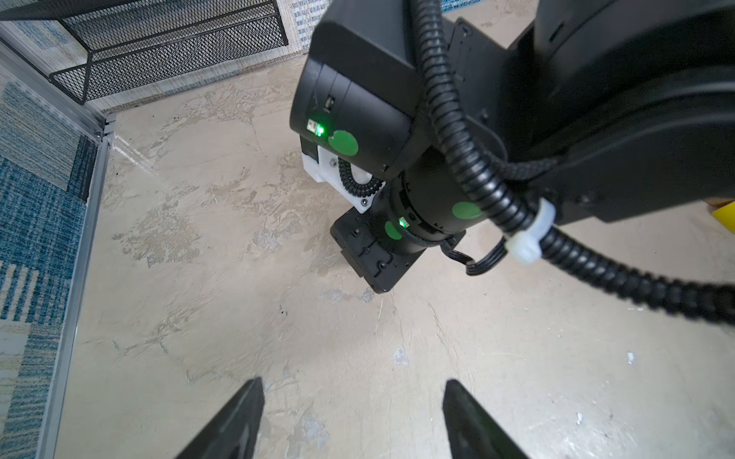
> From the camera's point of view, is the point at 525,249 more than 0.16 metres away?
no
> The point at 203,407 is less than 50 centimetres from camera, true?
yes
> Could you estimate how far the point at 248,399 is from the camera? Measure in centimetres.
7.6
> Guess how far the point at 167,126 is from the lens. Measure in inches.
18.4
